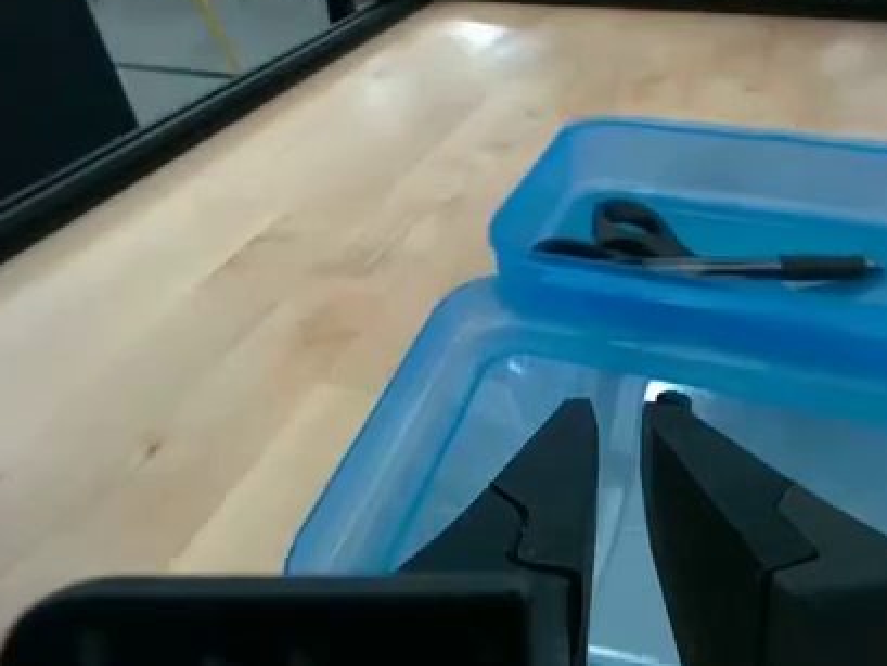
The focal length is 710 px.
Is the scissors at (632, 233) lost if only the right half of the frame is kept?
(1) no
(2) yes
1
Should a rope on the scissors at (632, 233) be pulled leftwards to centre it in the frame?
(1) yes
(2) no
1
